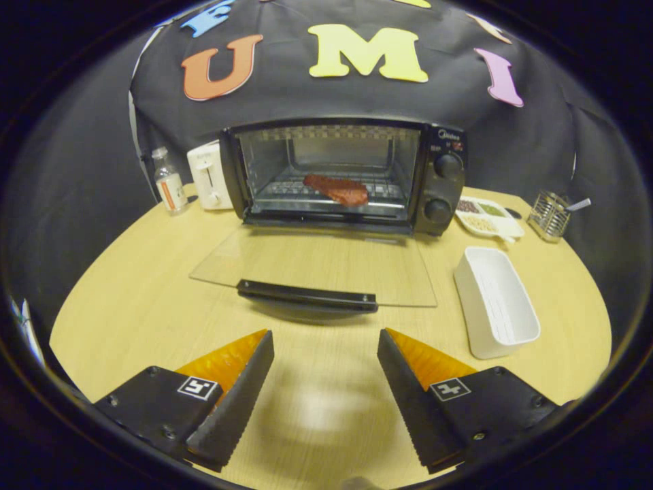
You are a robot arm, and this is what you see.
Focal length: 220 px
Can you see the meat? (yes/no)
yes

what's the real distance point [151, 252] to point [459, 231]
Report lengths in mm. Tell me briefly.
approx 575 mm

